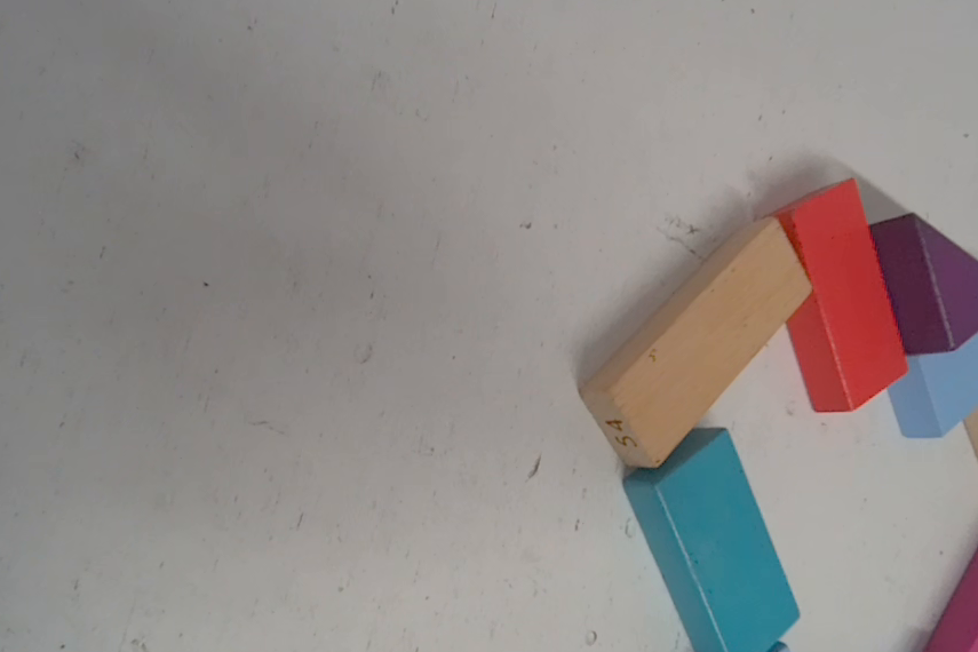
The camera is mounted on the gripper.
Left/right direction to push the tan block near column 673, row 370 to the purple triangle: right.
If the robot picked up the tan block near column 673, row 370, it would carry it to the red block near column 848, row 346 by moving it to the right in the frame.
